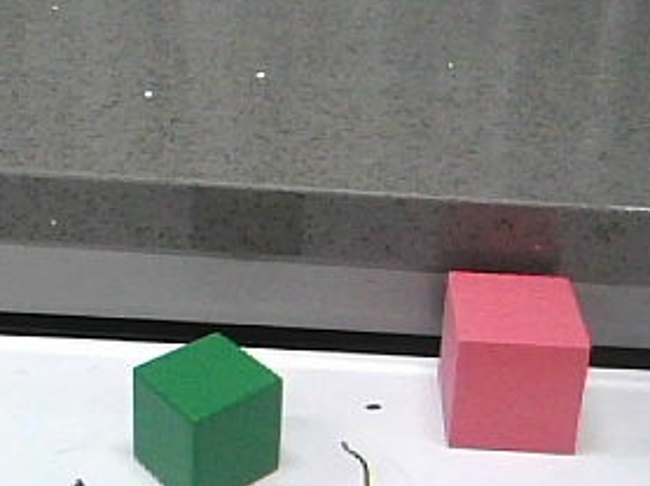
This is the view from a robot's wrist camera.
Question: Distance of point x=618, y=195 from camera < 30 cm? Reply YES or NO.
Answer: NO

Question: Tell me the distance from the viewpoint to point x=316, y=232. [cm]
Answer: Looks like 57.7 cm.

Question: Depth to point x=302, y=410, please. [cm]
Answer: Roughly 56.5 cm from the viewpoint.

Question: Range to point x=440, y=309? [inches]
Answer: That's 23.5 in.

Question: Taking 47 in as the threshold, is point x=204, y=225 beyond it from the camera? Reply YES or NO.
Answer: NO

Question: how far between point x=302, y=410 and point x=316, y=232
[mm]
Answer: It's about 87 mm.

